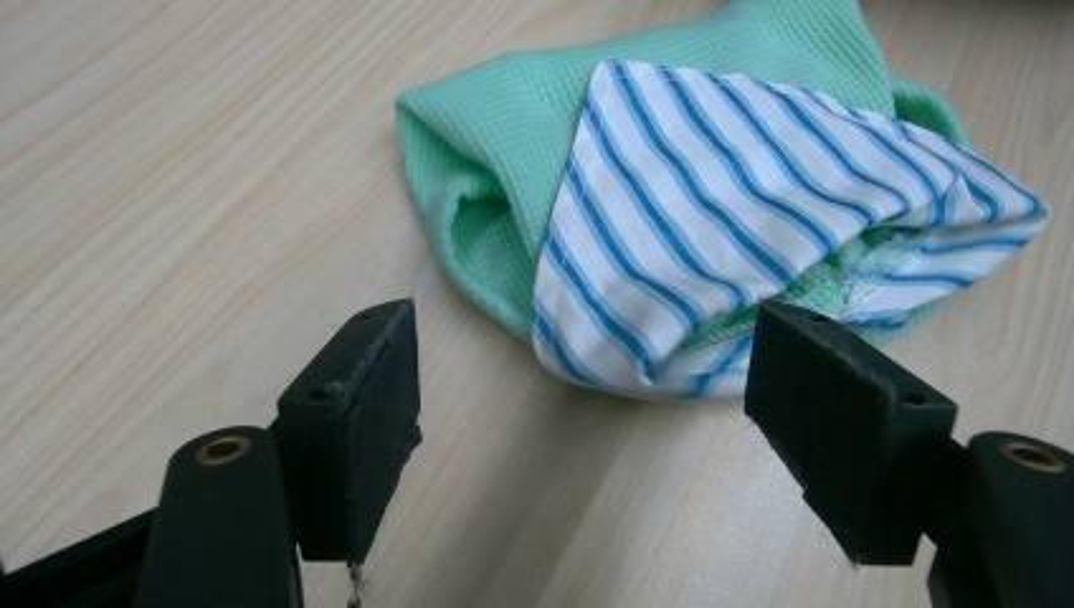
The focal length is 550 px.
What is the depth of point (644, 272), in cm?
14.4
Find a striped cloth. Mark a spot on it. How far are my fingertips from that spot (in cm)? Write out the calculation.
Where the fingertips would meet: pixel (584, 340), depth ≈ 11.4 cm
Striped cloth: pixel (740, 183), depth ≈ 15.5 cm
Ahead = object depth − fingertip depth = 15.5 − 11.4 = 4.1 cm
Right of the fingertips ≈ 4.8 cm
Down from the fingertips ≈ -4.1 cm
Straight-line distance = √(ahead² + right² + down²) = √(4.1² + 4.8² + (-4.1)²) = 7.5 cm
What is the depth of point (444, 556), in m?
0.13
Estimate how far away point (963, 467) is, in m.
0.07
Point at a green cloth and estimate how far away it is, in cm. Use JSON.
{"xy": [487, 120], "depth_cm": 15.6}
